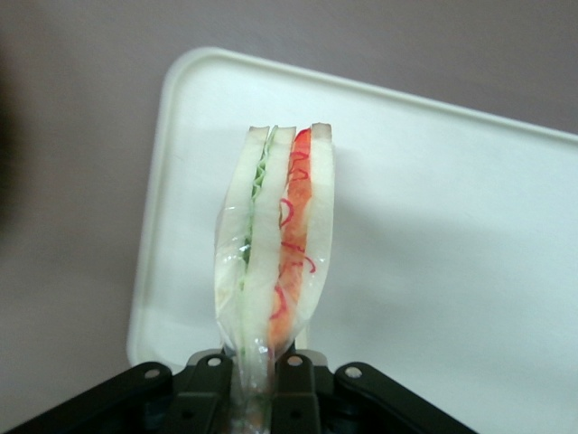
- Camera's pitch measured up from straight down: 12°
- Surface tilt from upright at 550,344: 90°
